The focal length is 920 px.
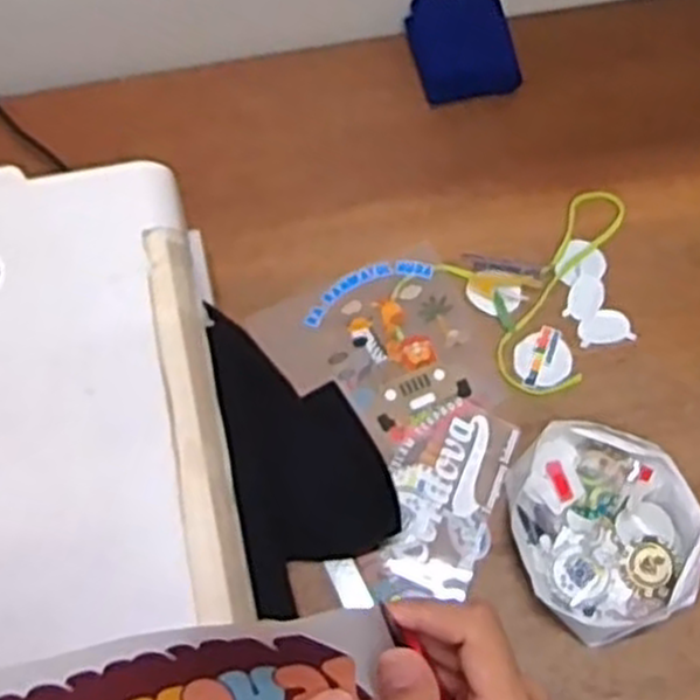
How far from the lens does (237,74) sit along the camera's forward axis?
110.5 cm

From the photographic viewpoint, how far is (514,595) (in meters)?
0.831

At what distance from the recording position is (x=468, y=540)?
2.772ft

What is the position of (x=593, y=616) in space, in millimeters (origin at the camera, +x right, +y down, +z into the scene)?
(220, 241, 796)

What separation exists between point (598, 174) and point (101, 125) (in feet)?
1.801

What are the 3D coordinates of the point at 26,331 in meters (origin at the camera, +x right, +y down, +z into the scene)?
(-0.254, -0.012, 0.762)

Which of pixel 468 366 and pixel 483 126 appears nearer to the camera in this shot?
pixel 468 366

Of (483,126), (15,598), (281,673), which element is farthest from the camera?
(483,126)

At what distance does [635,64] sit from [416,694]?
92.2cm

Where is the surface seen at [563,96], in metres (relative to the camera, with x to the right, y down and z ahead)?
(0.243, -0.283, 1.049)

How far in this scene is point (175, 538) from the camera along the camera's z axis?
0.691 m

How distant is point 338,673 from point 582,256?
0.700 m

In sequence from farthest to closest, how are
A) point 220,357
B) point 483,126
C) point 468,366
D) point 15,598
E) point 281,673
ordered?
point 483,126 > point 468,366 > point 220,357 > point 15,598 > point 281,673

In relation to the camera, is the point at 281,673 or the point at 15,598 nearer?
the point at 281,673

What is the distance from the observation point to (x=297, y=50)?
110.8 cm

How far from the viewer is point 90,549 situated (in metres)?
0.704

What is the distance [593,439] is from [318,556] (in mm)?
281

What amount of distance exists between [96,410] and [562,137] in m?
0.592

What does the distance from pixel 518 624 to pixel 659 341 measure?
0.323 metres

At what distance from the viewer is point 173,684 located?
344mm

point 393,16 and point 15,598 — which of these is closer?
point 15,598

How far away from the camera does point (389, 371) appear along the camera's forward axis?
3.012ft

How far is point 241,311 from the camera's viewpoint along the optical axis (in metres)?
0.946
